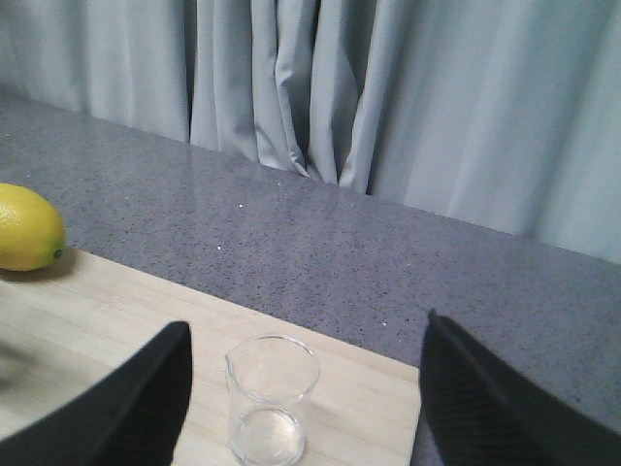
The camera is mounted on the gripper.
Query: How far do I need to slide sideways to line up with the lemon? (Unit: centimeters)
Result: 21.1 cm to the left.
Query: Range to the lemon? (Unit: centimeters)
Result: 36.4 cm.
